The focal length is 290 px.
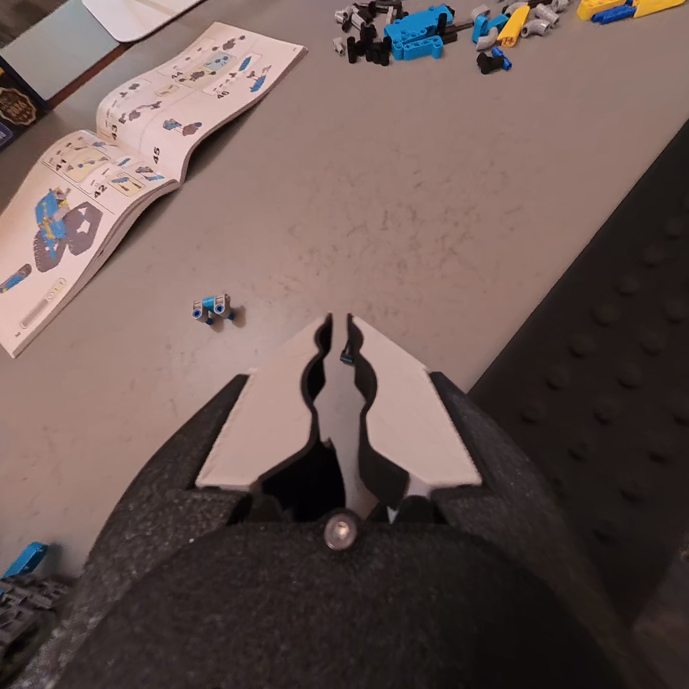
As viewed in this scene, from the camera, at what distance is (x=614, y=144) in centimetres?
20.0

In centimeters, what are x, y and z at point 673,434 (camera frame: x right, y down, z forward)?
(14.6, 4.0, 12.8)

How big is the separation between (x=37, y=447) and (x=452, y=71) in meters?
0.425

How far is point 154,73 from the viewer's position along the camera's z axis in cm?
28.8

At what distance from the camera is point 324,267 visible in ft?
0.673

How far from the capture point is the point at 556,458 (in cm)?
13.2

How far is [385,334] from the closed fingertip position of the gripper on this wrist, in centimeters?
4.1

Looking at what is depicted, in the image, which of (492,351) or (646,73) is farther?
(646,73)

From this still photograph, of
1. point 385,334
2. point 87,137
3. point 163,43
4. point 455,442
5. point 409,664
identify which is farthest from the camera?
point 163,43

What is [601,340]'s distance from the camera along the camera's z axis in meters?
0.145

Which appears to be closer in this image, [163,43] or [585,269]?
[585,269]

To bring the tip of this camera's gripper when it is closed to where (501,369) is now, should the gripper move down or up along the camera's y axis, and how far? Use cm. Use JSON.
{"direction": "down", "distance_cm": 2.7}

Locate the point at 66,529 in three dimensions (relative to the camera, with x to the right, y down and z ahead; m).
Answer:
(-0.169, 0.112, 0.175)

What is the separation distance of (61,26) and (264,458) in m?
0.612

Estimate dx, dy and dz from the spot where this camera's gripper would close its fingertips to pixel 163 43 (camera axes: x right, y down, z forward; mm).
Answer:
(-200, -318, 166)

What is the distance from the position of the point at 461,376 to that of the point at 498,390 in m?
0.026

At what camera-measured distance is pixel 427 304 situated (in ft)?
0.609

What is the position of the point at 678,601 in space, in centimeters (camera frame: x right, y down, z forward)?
(13.1, 10.1, 11.3)

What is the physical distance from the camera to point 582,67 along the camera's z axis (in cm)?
22.5

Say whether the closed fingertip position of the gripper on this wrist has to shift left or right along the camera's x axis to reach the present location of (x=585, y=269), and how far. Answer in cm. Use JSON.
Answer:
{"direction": "right", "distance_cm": 13.4}

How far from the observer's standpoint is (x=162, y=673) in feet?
0.123

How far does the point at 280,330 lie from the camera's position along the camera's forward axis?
7.69 inches

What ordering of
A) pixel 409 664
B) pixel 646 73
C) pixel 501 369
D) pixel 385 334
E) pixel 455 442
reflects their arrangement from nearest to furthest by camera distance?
1. pixel 409 664
2. pixel 455 442
3. pixel 501 369
4. pixel 385 334
5. pixel 646 73

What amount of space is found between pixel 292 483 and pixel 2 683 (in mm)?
199

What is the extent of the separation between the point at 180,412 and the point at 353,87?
0.990ft

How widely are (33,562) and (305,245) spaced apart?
0.248 m

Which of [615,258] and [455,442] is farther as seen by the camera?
[615,258]
